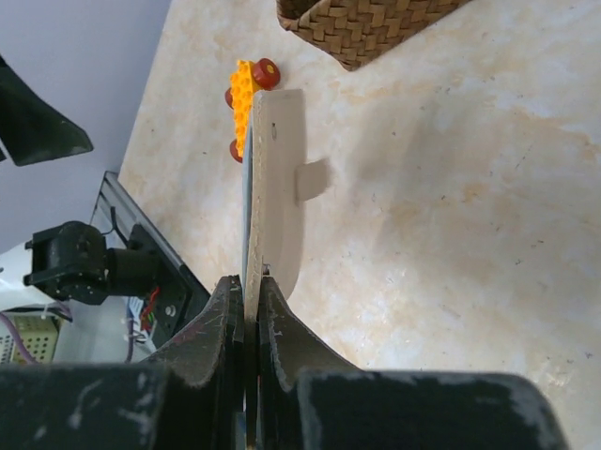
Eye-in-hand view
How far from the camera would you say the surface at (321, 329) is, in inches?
13.1 inches, roughly.

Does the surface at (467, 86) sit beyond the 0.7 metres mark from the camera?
no

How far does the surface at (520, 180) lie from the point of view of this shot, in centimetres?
Close to 24.6 centimetres.

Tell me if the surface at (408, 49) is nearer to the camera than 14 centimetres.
no

